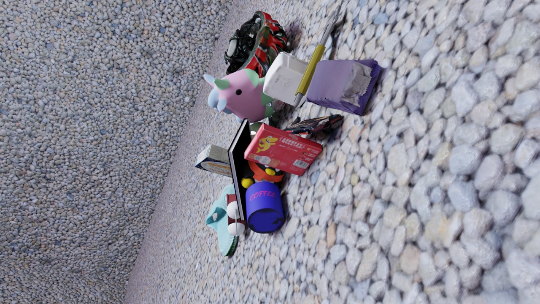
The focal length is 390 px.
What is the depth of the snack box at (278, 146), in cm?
78.1
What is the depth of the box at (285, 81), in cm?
94.4
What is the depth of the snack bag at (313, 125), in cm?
79.2
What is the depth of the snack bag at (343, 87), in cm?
74.1
